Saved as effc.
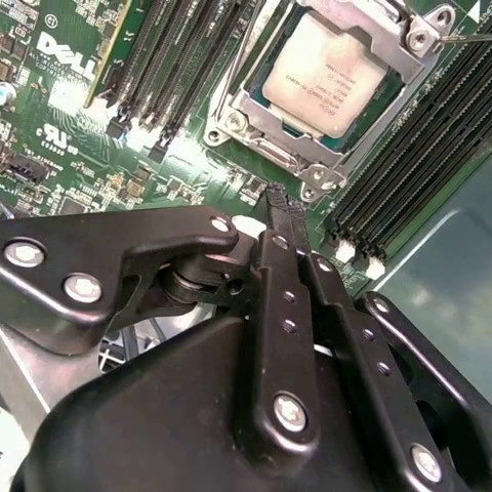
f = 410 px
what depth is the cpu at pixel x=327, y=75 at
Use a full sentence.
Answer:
The z-distance from the camera to the cpu at pixel x=327, y=75 is 171 millimeters.
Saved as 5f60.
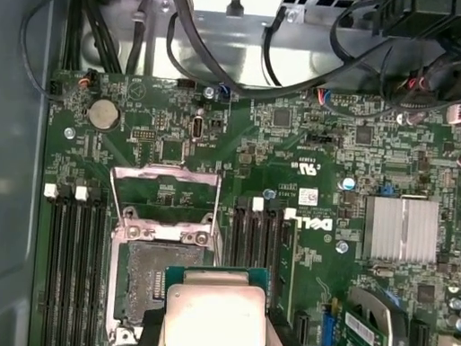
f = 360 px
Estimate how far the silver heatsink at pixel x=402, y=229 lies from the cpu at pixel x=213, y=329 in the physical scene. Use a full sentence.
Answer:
As the crow flies, the cpu at pixel x=213, y=329 to the silver heatsink at pixel x=402, y=229 is 158 millimeters.
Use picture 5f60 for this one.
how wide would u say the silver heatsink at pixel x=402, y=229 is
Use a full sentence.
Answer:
The width across the silver heatsink at pixel x=402, y=229 works out to 47 millimeters.
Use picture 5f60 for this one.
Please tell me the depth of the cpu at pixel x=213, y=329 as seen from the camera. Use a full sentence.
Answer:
The depth at the cpu at pixel x=213, y=329 is 148 millimeters.
